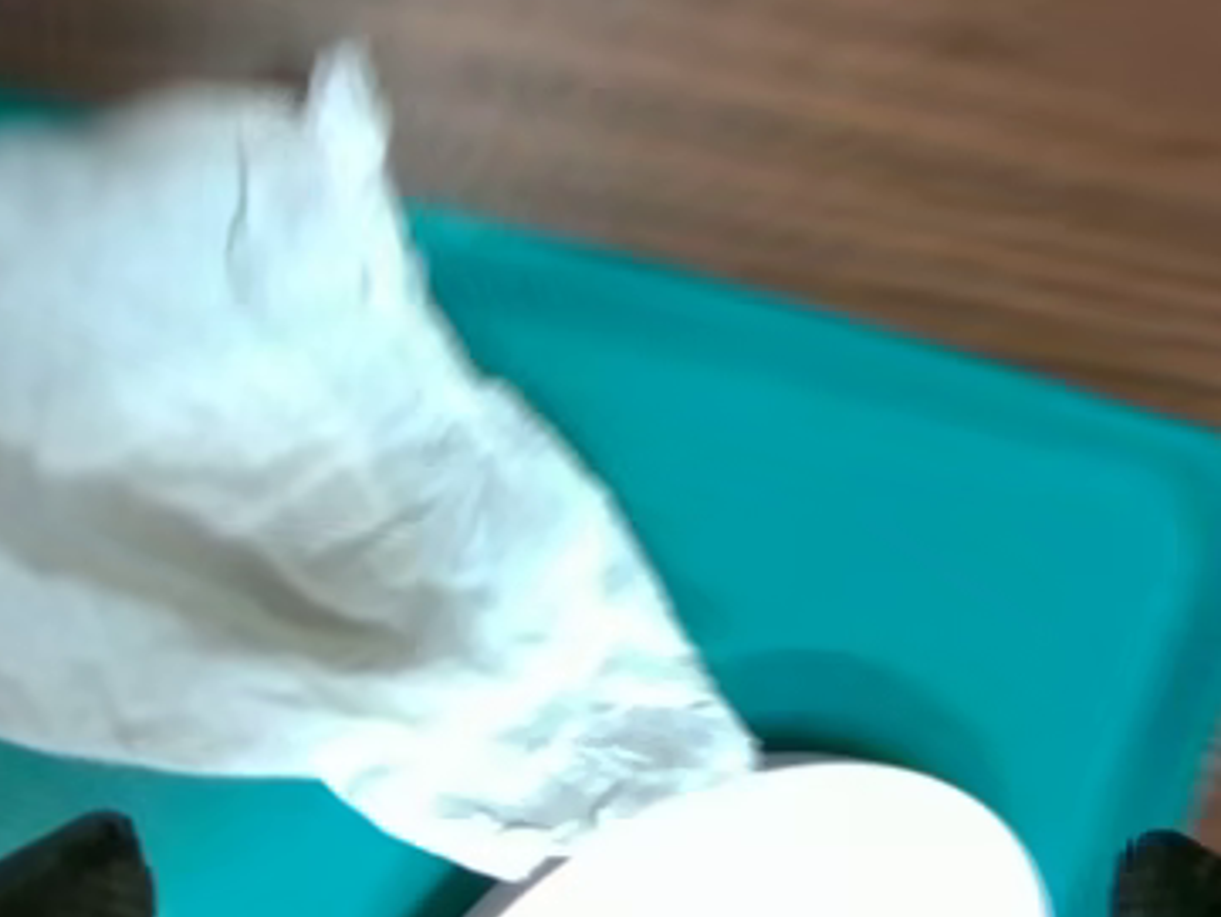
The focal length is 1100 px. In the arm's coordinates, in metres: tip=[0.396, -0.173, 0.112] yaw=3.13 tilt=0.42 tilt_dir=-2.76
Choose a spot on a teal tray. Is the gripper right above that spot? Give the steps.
Teal tray: pixel (965, 560)
Spot straight below the gripper: (387, 499)
Error right in the image ≈ 0.137 m
Error up in the image ≈ -0.033 m
Image right, in the arm's axes = (cos(yaw), sin(yaw)) = (cos(3.13), sin(3.13)) = (-1.000, 0.012)
Image up, in the arm's axes = (-sin(yaw), cos(yaw)) = (-0.012, -1.000)
Move = error right × image right + error up × image up = 0.137 × (-1.000, 0.012) + (-0.033) × (-0.012, -1.000) = (-0.137, 0.035) m
Goal = tip + move = (0.396, -0.173) + (-0.137, 0.035) = (0.259, -0.138) m
Length of the move = √((-0.137)² + 0.035²) = 0.141 m
Lined up (within 0.02 m)? 0.141 ≥ 0.02, so no
